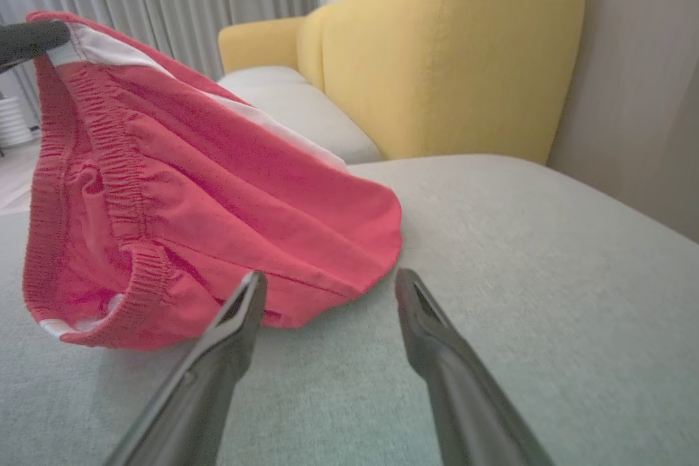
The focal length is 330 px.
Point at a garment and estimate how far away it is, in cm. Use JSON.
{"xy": [188, 196], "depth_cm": 17.8}
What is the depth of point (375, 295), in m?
0.234
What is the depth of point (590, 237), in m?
0.285
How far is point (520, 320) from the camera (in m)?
0.211
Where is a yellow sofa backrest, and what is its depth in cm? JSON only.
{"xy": [441, 64], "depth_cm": 55.2}
